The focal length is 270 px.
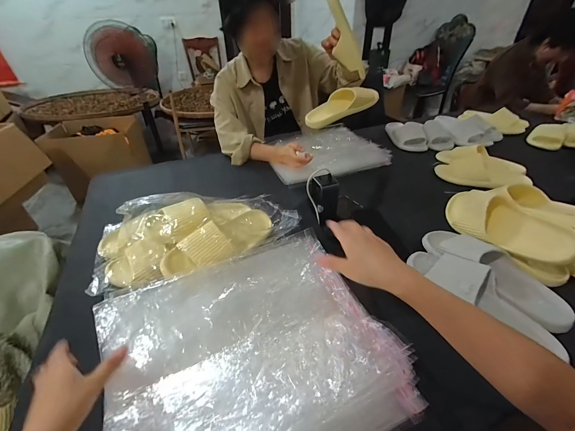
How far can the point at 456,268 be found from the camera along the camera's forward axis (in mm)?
507

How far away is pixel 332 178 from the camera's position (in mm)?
618

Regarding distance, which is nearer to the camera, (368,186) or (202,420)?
(202,420)

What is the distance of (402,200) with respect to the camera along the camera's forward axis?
77.0 centimetres

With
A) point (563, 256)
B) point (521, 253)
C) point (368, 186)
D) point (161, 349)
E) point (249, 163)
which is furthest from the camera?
point (249, 163)

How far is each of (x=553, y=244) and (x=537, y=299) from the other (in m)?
0.11

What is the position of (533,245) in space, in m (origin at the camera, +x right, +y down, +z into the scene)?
(0.477, 0.057, 0.518)

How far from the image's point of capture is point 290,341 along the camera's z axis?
0.40 metres

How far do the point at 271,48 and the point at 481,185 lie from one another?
905 mm

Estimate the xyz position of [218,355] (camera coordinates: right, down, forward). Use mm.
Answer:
(-102, 209, 396)

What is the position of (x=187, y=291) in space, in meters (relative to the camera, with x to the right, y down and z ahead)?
(-0.170, 0.128, 0.451)

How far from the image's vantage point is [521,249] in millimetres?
534

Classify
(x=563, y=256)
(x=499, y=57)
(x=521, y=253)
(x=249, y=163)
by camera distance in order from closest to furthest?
(x=563, y=256)
(x=521, y=253)
(x=249, y=163)
(x=499, y=57)

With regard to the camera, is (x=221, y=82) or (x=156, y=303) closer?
(x=156, y=303)

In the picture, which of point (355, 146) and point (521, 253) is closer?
point (521, 253)

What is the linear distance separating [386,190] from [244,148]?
20.29 inches

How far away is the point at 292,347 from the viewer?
15.43 inches

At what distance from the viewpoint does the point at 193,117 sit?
2666 mm

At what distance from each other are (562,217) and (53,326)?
101.6cm

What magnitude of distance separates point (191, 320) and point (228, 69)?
1.03 meters

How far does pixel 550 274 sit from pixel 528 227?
108 millimetres

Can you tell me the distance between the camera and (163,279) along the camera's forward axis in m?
0.46

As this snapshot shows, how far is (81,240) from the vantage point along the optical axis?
0.67 m
